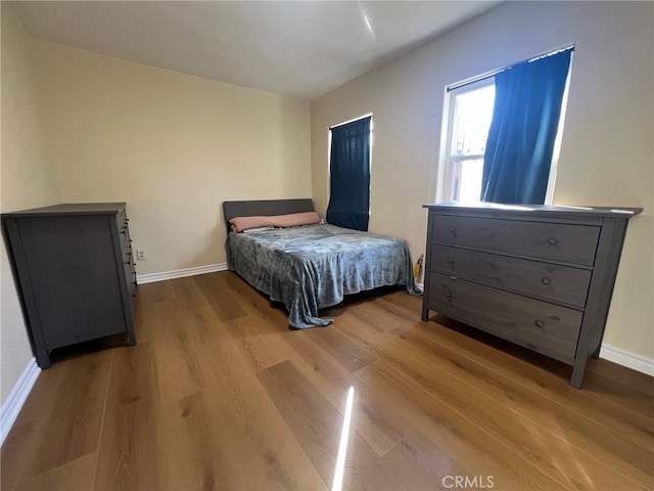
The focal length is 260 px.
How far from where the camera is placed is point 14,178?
1486mm

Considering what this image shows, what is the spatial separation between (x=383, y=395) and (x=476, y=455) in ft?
1.39

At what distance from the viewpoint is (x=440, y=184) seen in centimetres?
235

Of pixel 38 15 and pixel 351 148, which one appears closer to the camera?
pixel 38 15

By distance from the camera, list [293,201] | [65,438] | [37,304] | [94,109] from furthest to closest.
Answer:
[293,201], [94,109], [37,304], [65,438]

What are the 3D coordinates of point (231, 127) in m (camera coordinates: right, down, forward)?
(-1.15, -1.42, 3.18)

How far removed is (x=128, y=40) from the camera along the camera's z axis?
2203 millimetres

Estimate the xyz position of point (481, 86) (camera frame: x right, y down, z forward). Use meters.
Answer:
(1.19, -1.22, 2.03)

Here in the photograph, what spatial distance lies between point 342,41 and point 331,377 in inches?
101

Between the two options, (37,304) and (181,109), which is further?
(181,109)

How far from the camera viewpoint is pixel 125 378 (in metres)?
1.42

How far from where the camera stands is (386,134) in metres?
2.73

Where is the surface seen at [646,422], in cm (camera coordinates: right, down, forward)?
(139, 77, 115)

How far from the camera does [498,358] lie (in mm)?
1584

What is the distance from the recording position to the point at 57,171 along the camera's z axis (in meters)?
2.39

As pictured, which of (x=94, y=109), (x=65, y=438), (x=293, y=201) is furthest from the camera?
(x=293, y=201)

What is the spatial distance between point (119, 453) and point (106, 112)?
289 cm

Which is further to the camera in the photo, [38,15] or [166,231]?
[166,231]

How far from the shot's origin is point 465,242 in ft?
5.66

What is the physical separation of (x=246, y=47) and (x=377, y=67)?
4.19 feet

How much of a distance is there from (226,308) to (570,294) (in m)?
2.32

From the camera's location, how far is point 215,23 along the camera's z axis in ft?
6.49

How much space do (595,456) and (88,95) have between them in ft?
13.6
